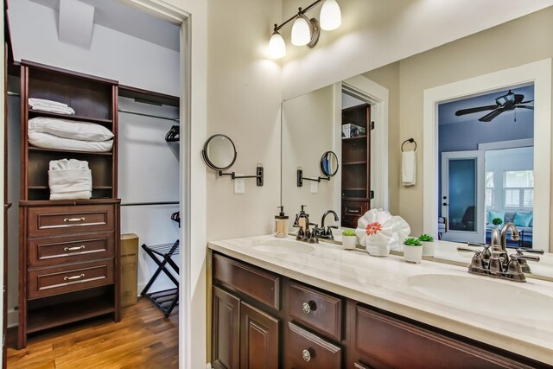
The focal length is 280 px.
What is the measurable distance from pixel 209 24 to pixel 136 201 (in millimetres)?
1898

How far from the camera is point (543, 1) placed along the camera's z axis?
3.41 feet

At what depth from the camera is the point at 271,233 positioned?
2.01 meters

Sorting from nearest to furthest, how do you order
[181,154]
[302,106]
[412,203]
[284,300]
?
[284,300] < [412,203] < [181,154] < [302,106]

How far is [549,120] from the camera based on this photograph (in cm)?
102

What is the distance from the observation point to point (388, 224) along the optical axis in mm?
1409

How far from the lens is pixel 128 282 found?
2.65 m

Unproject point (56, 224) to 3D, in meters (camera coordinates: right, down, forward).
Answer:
(-1.64, 0.30, 2.10)

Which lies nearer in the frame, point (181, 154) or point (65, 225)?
point (181, 154)

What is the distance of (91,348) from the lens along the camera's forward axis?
78.5 inches

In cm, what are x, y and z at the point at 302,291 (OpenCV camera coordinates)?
(10, 42, 111)

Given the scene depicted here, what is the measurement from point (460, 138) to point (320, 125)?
2.81ft

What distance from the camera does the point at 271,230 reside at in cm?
202

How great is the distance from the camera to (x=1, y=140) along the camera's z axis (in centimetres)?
107

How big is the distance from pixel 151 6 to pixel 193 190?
3.34 feet

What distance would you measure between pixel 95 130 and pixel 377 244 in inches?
88.8

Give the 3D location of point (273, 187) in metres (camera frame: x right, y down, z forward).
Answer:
(-0.02, 0.02, 2.04)

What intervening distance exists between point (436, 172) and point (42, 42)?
3066 mm

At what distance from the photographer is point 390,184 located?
1493 mm

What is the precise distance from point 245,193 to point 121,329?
5.10 ft

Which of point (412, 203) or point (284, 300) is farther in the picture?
point (412, 203)

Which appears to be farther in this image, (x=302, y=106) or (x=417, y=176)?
(x=302, y=106)

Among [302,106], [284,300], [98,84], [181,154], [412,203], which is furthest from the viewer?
[98,84]
